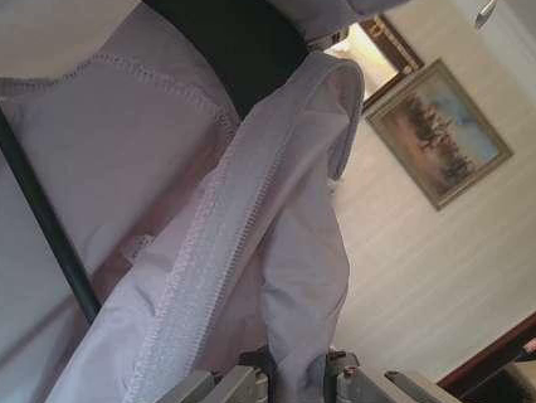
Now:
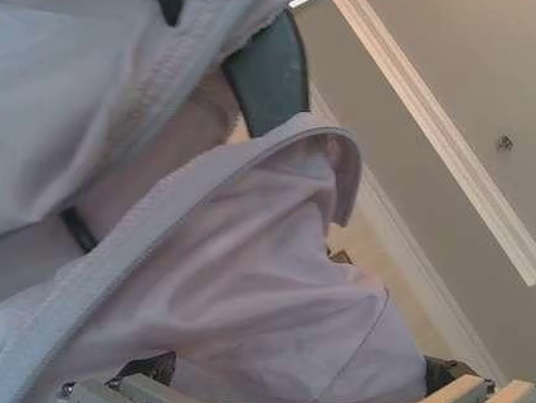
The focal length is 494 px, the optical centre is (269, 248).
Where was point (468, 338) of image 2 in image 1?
out of view
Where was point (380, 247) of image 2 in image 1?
[483, 47]
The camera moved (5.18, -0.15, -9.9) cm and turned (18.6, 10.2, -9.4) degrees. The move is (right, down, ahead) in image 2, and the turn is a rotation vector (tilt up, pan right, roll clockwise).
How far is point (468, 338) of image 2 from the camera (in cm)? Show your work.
Match in image 1: out of view, so can't triangulate
Depth by eye ≈ 362.8 cm
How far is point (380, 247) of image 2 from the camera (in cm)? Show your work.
Match in image 1: (483, 47)
Lens distortion: small
Corrected for the turn = (483, 47) rotated by (-18.6, -10.2, 9.4) degrees = (389, 249)
Parallax in x = 389 − 380 = 9 px, too small to triangulate
Depth by eye ≈ 371.9 cm
